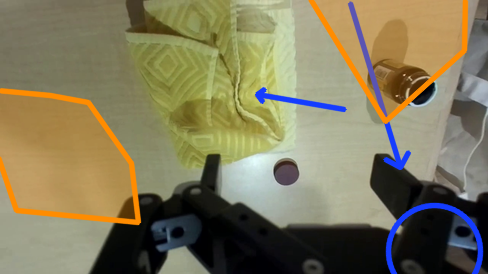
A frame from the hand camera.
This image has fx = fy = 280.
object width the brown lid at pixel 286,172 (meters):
0.040
